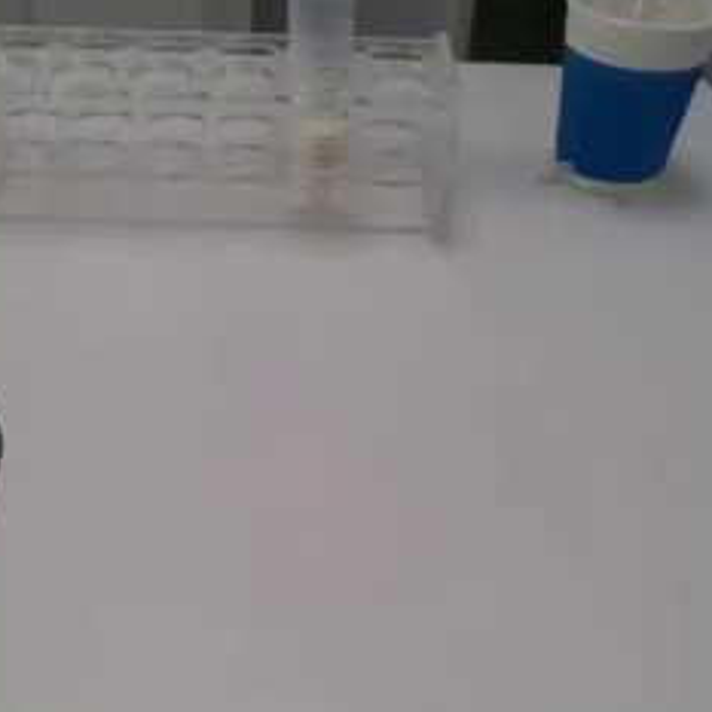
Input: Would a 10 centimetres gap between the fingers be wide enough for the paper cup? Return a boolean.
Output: true
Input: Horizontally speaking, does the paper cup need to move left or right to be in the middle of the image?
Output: left
